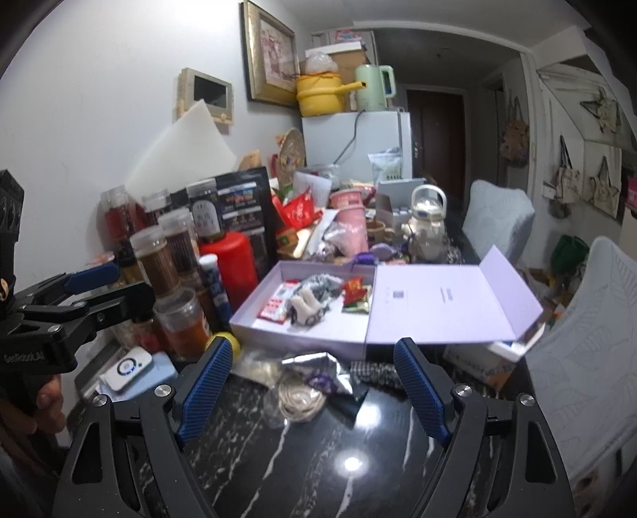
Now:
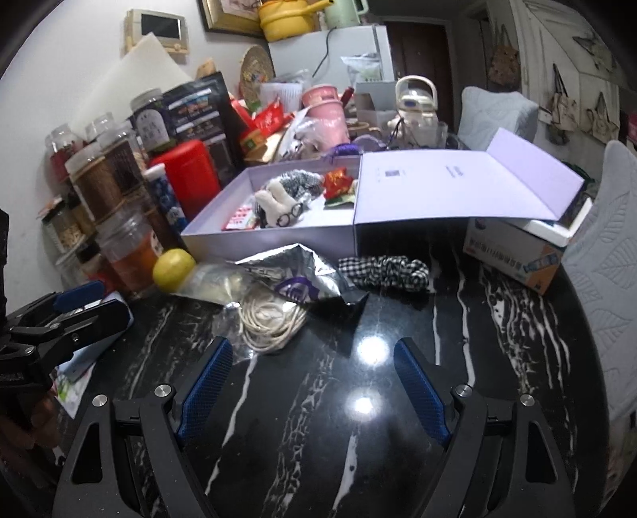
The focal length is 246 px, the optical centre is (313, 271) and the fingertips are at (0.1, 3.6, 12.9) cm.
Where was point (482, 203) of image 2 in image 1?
[462, 328]
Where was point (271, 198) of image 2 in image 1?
[303, 302]
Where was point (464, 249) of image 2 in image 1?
[444, 356]
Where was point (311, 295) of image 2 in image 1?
[331, 388]
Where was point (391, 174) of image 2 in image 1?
[397, 295]
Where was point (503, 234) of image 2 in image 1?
[473, 349]
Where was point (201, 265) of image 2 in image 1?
[247, 352]
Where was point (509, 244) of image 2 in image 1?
[477, 355]
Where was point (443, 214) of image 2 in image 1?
[430, 341]
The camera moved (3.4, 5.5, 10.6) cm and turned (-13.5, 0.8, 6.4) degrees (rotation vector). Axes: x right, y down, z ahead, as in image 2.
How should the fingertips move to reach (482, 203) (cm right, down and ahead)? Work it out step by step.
Same point in image 1: (462, 328)
Lens distortion: too large to triangulate
Depth by eye ≈ 19.5 cm
Right of the camera ≈ 16.8 cm
Down from the camera ≈ -6.7 cm
From the fingertips = (right, down, depth) − fingertips = (16.8, -6.7, 19.5) − (0.1, 3.6, 12.9) = (16.7, -10.3, 6.6) cm
If I closed now, would that point be between the fingertips? no
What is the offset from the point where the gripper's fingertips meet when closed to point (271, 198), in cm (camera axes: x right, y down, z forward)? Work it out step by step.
Same point in image 1: (303, 302)
Lens distortion: too large to triangulate
Depth by eye ≈ 31.8 cm
Right of the camera ≈ -5.7 cm
Down from the camera ≈ -9.9 cm
From the fingertips = (right, down, depth) − fingertips = (-5.7, -9.9, 31.8) − (0.1, 3.6, 12.9) = (-5.8, -13.5, 18.9) cm
If I closed now, would that point be between the fingertips? no
